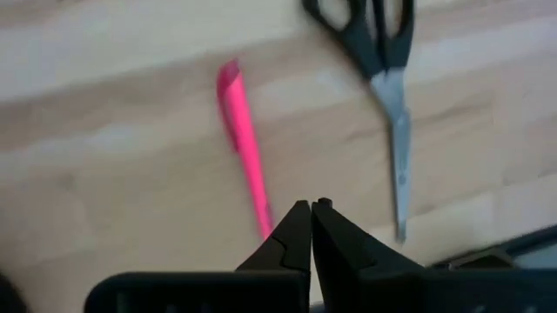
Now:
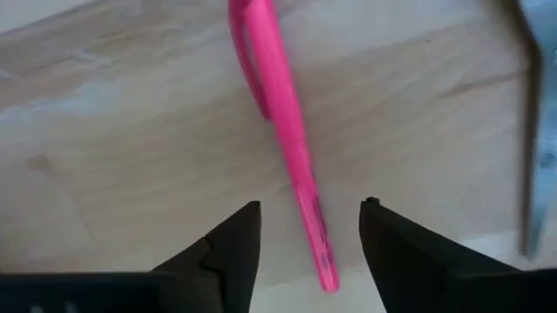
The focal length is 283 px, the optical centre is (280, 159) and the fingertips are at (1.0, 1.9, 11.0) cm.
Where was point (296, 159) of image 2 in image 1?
[255, 179]
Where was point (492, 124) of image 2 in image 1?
[370, 158]
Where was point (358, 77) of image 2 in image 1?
[292, 128]
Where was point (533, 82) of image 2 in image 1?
[390, 134]
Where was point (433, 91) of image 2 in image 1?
[336, 137]
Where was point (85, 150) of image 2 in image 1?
[101, 171]
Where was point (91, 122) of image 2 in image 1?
[108, 152]
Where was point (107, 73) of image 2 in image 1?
[121, 120]
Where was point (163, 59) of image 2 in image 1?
[164, 112]
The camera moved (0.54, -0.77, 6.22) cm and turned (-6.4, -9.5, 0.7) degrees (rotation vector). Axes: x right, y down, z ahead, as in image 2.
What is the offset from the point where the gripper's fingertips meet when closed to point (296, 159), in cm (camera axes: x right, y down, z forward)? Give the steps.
In image 1: (255, 179)
Lens distortion: small, but there's too little parallax to triangulate reliably
Depth by eye ~ 11.7 cm
Right of the camera = (x - centre x) * depth / focal length = (296 - 280) * 11.7 / 283 = 0.7 cm
Down from the camera = (y - centre y) * depth / focal length = (159 - 159) * 11.7 / 283 = 0.0 cm
Offset = (right, down, depth) - fingertips = (0.7, 0.0, 11.7) - (1.0, 1.9, 11.0) = (-0.3, -1.9, 0.7) cm
Would closing now pinch that exact spot? maybe
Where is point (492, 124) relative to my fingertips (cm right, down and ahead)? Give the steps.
In image 1: (370, 158)
Lens distortion: small
With the camera's turn undone = (370, 158) rotated by (6.4, 9.5, -0.7) degrees = (426, 123)
Shift in x = 426 - 492 = -66 px
Pixels from centre = 426 - 280 = 146 px
Depth = (focal length * move right - pixels from centre * move ahead) / shift = (283 * 0.54 - 146 * 6.22) / (-66) = (152.82 - 908.12) / (-66) = -755.3 / (-66) = 11.4 cm
Right of the camera = (x - centre x) * depth / focal length = (492 - 280) * 11.4 / 283 = 8.5 cm
Down from the camera = (y - centre y) * depth / focal length = (124 - 159) * 11.4 / 283 = -1.4 cm
Offset = (right, down, depth) - fingertips = (8.5, -1.4, 11.4) - (1.0, 1.9, 11.0) = (7.5, -3.3, 0.4) cm
Would closing now pinch that exact spot? no
